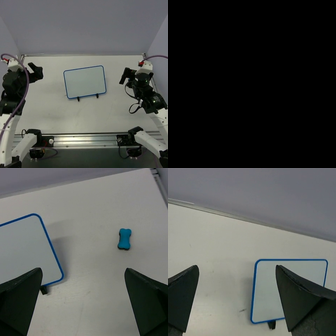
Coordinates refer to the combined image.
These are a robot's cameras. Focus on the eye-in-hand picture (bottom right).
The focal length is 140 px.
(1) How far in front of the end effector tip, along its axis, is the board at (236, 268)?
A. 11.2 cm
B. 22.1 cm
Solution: B
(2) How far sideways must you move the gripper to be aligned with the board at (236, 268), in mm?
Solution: Left by 20 mm
